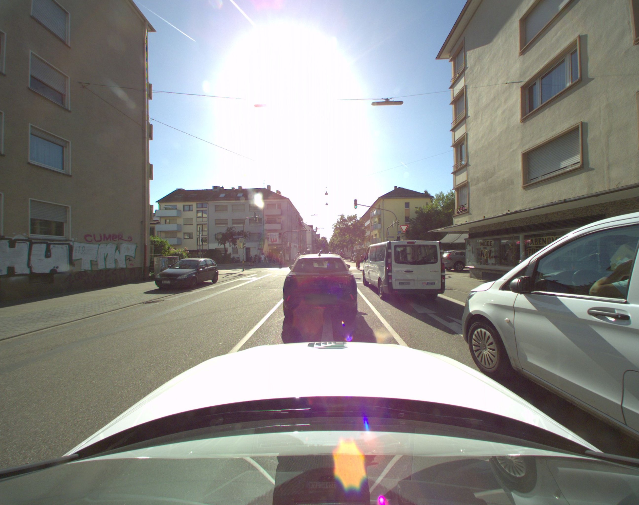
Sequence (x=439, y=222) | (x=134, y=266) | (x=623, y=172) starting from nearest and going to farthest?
(x=623, y=172) → (x=134, y=266) → (x=439, y=222)

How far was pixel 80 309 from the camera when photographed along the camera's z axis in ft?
23.7

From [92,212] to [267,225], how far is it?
3489 cm

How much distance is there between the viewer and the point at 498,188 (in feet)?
37.2

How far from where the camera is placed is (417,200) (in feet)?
153

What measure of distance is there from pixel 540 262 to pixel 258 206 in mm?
48289

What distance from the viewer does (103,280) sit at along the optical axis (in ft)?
38.4

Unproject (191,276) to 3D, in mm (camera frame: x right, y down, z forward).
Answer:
(-6358, 1202, 11444)

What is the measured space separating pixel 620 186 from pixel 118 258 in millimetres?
19231

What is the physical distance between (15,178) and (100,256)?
420 cm

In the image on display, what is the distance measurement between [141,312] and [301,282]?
4.90 m

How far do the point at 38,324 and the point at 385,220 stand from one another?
45886mm

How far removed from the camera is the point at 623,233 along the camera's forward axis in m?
1.71

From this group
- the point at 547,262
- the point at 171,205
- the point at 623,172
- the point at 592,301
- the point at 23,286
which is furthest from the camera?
the point at 171,205

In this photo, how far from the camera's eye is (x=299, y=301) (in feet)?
17.9

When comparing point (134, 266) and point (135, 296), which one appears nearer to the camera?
point (135, 296)

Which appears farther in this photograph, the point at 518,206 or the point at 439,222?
the point at 439,222

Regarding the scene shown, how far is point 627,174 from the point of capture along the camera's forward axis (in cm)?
649

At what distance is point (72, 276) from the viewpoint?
10.3m

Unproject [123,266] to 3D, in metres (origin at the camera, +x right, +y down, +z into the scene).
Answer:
(-10.74, 0.82, 12.82)

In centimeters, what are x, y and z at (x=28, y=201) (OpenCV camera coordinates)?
(-1083, -180, 877)

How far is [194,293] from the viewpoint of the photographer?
9946 mm

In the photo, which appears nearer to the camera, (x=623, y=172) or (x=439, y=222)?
(x=623, y=172)
